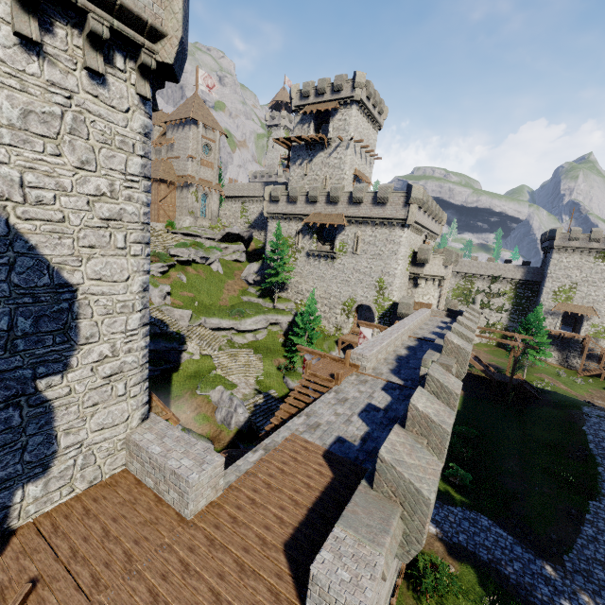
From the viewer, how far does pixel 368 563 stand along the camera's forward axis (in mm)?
5219

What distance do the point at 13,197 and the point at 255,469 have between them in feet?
26.5

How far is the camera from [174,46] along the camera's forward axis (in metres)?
6.55

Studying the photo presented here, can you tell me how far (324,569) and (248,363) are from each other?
1043 inches

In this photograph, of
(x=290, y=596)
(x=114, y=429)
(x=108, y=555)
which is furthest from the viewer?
(x=114, y=429)

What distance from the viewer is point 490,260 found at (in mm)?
62594

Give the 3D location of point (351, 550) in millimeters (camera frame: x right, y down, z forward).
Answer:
(872, 4444, 5418)

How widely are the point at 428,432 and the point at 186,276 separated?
35083 millimetres

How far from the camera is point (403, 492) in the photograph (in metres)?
6.43

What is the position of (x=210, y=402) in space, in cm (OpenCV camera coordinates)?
(-788, 853, 2586)

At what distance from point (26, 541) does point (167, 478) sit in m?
2.60

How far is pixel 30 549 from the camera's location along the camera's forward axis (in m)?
5.80

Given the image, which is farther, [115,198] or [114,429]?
[114,429]

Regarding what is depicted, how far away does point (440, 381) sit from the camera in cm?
1148

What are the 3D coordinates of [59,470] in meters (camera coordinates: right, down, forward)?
(-5.35, 3.69, 6.65)

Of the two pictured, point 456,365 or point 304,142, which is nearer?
point 456,365

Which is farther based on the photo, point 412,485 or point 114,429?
point 114,429

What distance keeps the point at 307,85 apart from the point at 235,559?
168 feet

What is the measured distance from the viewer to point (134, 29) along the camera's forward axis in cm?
609

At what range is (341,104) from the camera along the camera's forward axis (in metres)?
41.2

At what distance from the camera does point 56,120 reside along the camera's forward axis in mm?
5523

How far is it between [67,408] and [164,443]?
2.32m

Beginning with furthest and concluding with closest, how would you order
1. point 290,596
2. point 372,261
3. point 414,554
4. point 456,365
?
point 372,261 → point 456,365 → point 414,554 → point 290,596
